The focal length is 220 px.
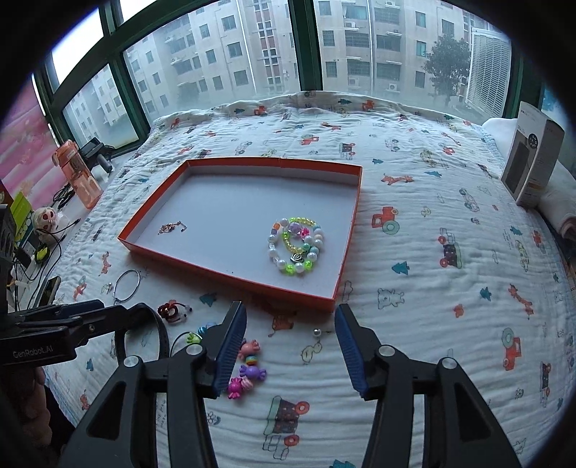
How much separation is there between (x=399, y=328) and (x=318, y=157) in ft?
0.953

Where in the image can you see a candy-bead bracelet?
(248, 371)

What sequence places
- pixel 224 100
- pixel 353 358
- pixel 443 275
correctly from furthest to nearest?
pixel 224 100 > pixel 443 275 > pixel 353 358

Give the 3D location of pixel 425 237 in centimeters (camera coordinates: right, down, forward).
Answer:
(15.7, -1.3, 22.1)

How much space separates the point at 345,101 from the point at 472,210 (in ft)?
1.291

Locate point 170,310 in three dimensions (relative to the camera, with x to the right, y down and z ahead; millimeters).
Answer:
(-126, 65, 203)

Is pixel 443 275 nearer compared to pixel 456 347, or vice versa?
pixel 456 347

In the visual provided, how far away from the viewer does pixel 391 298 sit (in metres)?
0.186

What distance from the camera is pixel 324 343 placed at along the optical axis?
171 millimetres

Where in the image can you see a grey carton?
(533, 162)

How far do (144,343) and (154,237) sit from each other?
6.25 inches

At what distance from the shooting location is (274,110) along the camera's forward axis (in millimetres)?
491

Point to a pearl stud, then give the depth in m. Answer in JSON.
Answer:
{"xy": [317, 333], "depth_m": 0.177}

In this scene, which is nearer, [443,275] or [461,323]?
[461,323]

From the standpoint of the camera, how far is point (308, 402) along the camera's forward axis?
0.466ft

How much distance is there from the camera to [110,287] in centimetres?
23.5

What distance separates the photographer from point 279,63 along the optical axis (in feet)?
1.406

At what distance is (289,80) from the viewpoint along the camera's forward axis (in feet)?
1.531

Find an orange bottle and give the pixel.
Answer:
(77, 176)

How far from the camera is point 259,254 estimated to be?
0.237 meters

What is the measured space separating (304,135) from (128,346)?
0.453m
